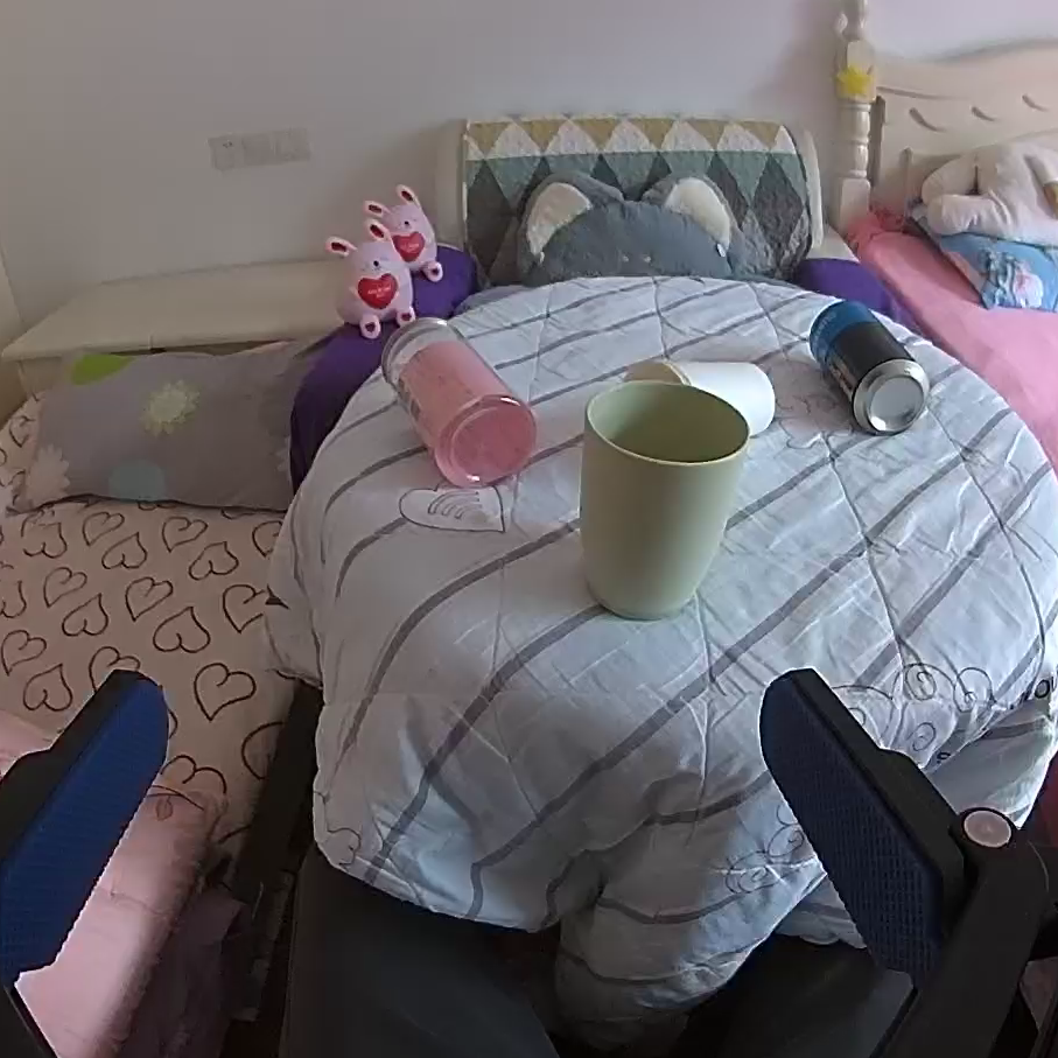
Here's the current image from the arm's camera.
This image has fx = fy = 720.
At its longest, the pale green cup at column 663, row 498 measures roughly 4.8 inches.
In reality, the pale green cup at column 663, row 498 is 2.9 inches wide.
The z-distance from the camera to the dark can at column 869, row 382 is 17.5 inches.
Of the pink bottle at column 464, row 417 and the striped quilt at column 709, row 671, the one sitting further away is the pink bottle.
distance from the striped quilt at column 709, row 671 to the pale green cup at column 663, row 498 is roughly 3.7 inches
